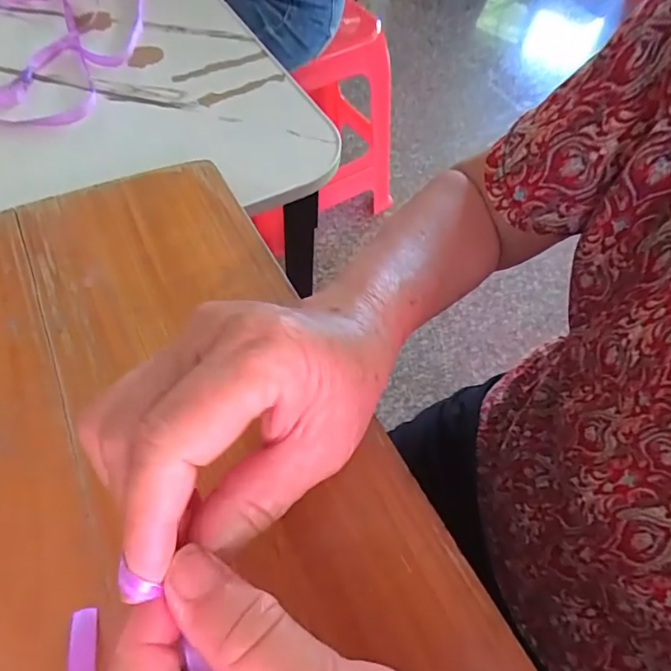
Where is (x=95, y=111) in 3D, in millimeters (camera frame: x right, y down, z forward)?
(-234, -217, 464)

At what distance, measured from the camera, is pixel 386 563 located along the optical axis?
0.232 metres

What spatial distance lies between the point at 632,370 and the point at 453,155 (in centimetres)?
144.7

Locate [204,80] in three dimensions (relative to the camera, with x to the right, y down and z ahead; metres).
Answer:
(-0.131, -0.253, 0.485)

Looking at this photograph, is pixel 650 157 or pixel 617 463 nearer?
pixel 650 157

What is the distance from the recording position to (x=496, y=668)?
220 mm

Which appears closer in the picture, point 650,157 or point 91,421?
point 91,421

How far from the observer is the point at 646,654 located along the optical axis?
305 millimetres

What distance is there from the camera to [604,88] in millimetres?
257

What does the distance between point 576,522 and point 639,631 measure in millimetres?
60

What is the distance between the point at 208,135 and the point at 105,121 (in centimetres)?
10.2

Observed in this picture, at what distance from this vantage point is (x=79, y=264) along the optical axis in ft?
0.993

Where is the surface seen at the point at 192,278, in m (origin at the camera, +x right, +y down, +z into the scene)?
(-0.090, -0.036, 0.306)

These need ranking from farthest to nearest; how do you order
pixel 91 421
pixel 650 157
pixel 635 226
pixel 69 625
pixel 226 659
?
pixel 635 226, pixel 650 157, pixel 69 625, pixel 91 421, pixel 226 659

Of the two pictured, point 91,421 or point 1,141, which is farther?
point 1,141

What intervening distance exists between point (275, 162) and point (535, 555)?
38.7cm

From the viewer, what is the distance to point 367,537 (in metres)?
0.236

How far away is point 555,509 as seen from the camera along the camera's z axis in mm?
344

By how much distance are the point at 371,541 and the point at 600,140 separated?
0.222m

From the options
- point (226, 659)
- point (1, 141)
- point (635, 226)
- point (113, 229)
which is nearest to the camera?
point (226, 659)

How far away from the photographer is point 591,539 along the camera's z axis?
1.012 feet

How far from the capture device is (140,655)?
0.127 m
